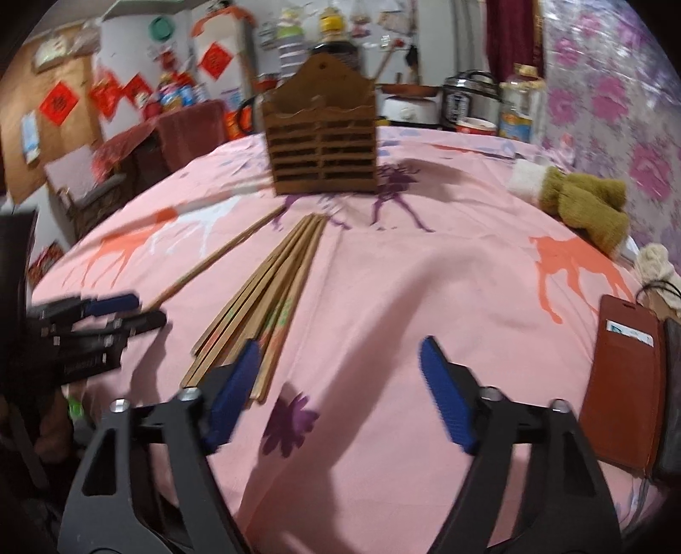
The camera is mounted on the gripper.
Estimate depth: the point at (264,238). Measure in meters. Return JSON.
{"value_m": 0.265}
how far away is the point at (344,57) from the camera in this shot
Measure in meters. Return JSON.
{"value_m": 0.269}
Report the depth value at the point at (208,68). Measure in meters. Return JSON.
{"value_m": 1.751}
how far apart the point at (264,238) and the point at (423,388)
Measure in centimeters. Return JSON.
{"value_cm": 21.0}
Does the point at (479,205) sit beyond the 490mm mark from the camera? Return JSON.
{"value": false}
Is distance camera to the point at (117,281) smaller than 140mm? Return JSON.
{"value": false}
